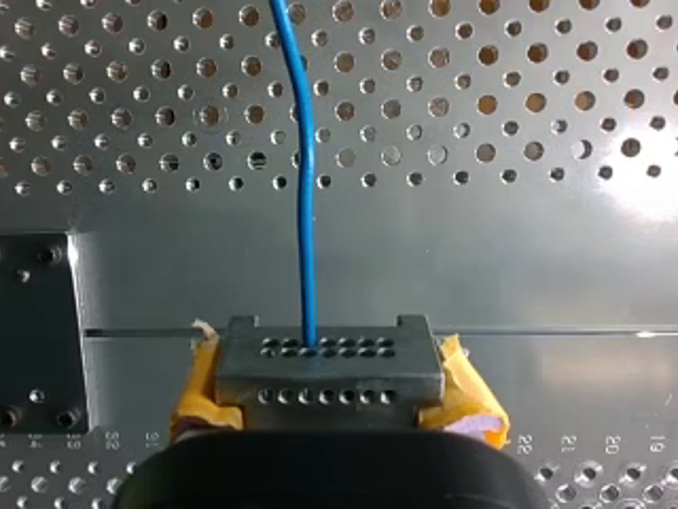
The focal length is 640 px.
Q: what is distance of the surface at (657, 291) to the camera
In centimetres, please. Reply in plain English.
A: It's roughly 28.6 centimeters from the lens.
Q: How far off is the surface at (657, 291) from the surface at (320, 295), in centimetres? Reply in plain English.
A: Best guess: 14.8 centimeters.
Q: Distance of the surface at (575, 482) from the lens, in centimetres? Reply in plain English.
A: Its depth is about 30.4 centimeters.
Q: depth from camera for the surface at (515, 113)
In centimetres, please. Reply in plain English.
A: 27.6 centimeters or so.
Q: Estimate the camera's range to the surface at (126, 304). In centimetres, please. Reply in plain English.
A: About 30.0 centimeters from the camera.
Q: the depth at the surface at (632, 461), in centimetres? Reply in plain English.
A: 30.0 centimeters or so.
Q: Give me the depth of the surface at (473, 179). In centimetres, please. Reply in plain English.
A: I'd say 28.2 centimeters.
